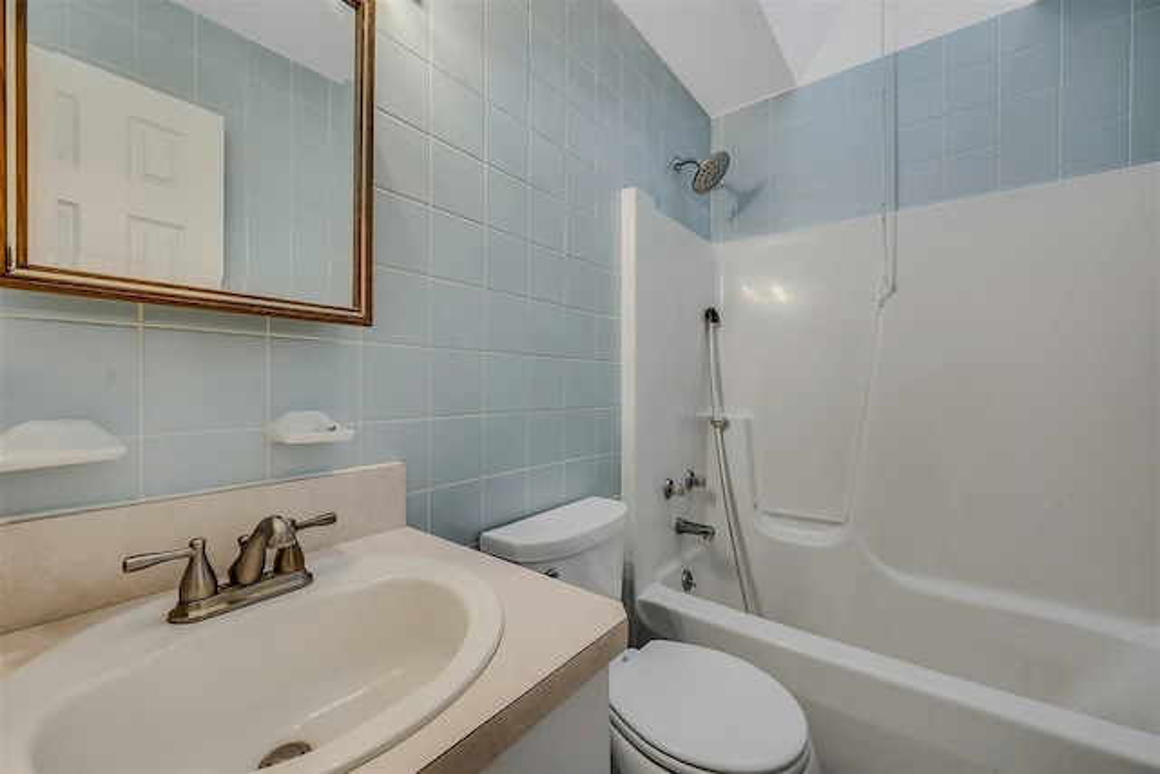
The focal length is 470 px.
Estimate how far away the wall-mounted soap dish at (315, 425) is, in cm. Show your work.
Edge pixels: (266, 431), (353, 431)
Real span ≈ 13.5 cm
Apparent span = 353 - 266 = 87 px
Depth = focal length · real span / apparent span = 470 · 13.5 / 87 = 72.9 cm
